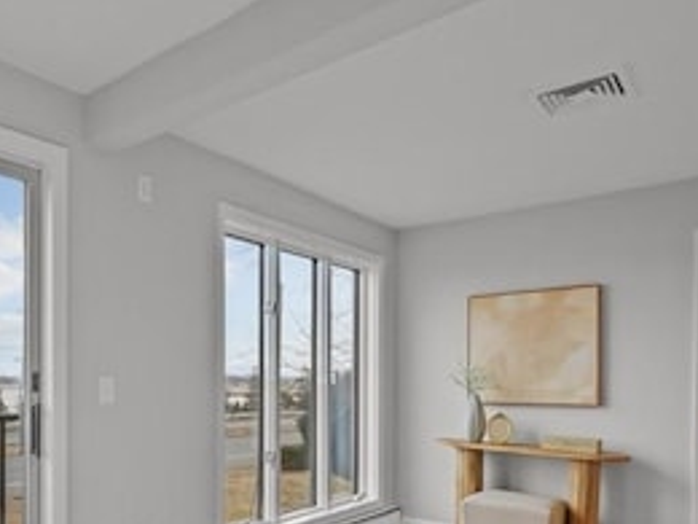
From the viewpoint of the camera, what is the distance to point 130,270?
2807 mm

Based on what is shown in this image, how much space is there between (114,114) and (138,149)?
36 centimetres

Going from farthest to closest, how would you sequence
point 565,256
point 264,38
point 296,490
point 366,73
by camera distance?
point 565,256 → point 296,490 → point 366,73 → point 264,38

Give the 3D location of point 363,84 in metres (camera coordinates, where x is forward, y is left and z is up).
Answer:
(2.88, 0.00, 0.69)

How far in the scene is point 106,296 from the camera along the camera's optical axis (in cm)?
265

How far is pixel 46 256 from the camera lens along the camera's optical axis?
243 cm

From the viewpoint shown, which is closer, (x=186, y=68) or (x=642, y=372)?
(x=186, y=68)

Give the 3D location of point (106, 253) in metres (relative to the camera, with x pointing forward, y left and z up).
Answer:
(2.69, 1.08, 0.05)

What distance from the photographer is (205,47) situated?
2.36 m

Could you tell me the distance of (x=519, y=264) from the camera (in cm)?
486

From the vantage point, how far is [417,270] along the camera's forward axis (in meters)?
5.18

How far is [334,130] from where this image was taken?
3.31m

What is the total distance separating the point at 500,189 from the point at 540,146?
2.33 feet

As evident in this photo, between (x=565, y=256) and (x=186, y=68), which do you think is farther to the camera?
(x=565, y=256)

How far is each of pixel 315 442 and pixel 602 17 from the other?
2759 mm

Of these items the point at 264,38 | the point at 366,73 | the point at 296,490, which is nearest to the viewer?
the point at 264,38

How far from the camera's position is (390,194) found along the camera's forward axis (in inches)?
173

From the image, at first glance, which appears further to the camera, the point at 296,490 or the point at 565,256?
the point at 565,256

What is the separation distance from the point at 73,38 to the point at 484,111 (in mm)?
1808

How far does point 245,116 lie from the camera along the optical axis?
3.07 meters

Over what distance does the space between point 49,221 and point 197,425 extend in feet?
4.17

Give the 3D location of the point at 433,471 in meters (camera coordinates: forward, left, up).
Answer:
(4.86, -0.57, -1.57)

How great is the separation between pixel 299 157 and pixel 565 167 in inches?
58.3
